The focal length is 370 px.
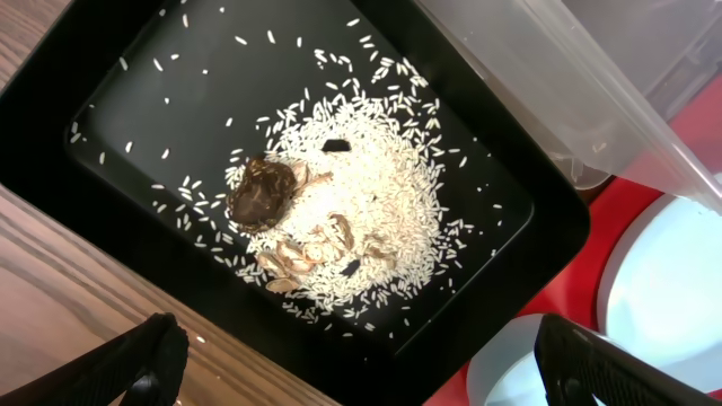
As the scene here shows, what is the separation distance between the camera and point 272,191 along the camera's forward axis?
0.632 ft

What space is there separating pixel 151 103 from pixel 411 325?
0.699ft

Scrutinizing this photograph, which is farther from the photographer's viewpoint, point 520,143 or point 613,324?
point 613,324

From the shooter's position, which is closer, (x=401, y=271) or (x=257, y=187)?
(x=257, y=187)

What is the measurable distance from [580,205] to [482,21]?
11.7 cm

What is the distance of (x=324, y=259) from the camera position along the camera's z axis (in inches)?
8.95

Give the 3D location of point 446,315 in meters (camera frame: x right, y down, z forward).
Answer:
(0.059, 0.077, 0.254)

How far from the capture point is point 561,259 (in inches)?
8.59

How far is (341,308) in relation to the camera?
0.245m

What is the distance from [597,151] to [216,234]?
239mm

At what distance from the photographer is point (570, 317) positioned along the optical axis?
27.6 cm

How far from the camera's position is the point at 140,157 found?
202 mm

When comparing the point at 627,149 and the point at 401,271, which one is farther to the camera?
the point at 401,271

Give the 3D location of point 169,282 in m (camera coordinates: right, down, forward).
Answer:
(-0.099, 0.040, 0.188)

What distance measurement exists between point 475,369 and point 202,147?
0.242 meters

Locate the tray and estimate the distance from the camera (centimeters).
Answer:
[102,68], 18.4 centimeters

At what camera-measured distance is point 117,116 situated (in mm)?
195

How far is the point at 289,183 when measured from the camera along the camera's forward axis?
8.08 inches
